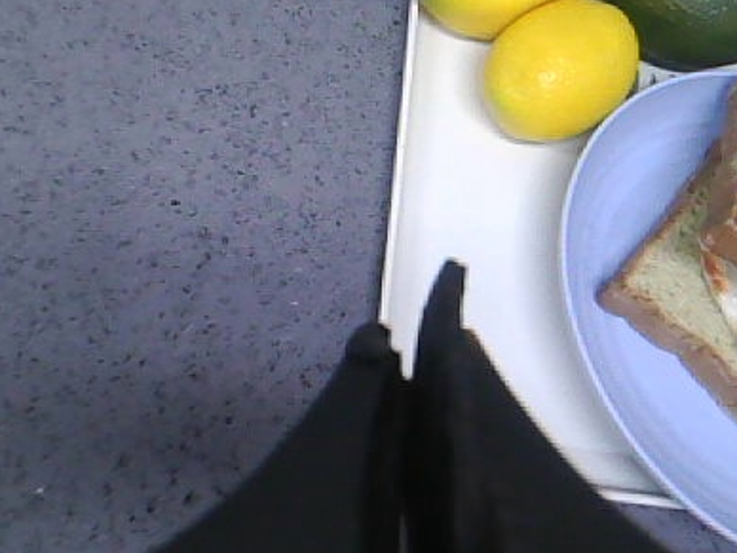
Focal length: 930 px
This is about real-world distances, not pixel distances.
how far apart the point at (696, 331) and the point at (561, 455) 30.7 cm
Please report how much more distance separates the camera from the point at (696, 331) than from the point at (561, 455). 28.5 cm
Depth estimate for the point at (510, 213), please. 40.8 cm
